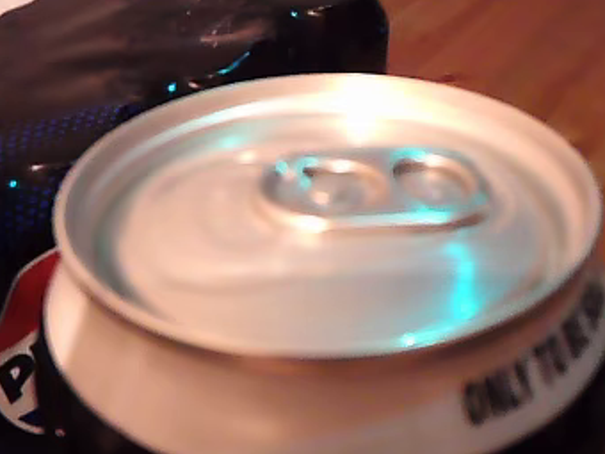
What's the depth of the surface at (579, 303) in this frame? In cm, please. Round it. about 7 centimetres
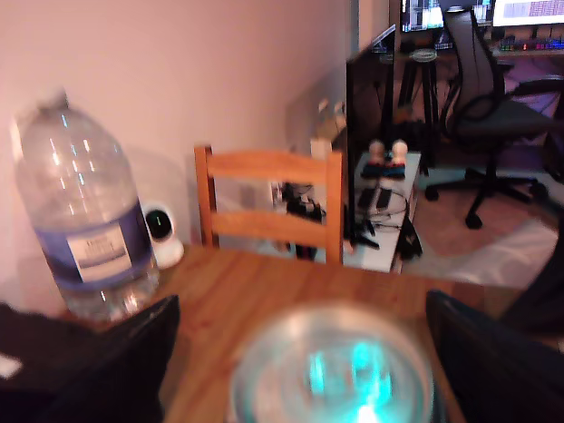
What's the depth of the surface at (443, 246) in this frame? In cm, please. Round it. about 199 centimetres
